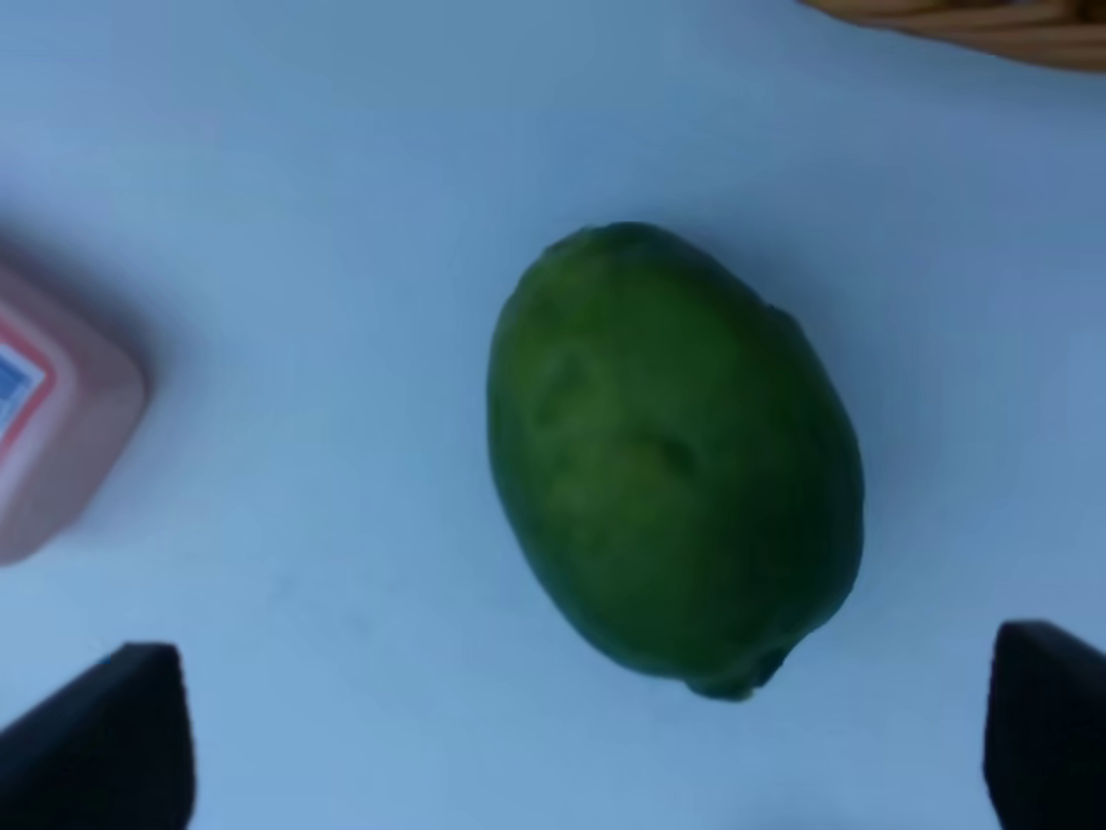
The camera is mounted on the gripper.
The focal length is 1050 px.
<question>Which half of the picture would contain the part of the tan basket at pixel (1049, 33), left or right, after a flip that keeps the top and bottom edges where they are?</question>
<answer>left</answer>
<question>Which half of a non-mirrored copy of this photo contains the part of the tan basket at pixel (1049, 33), right or left?</question>
<answer>right</answer>
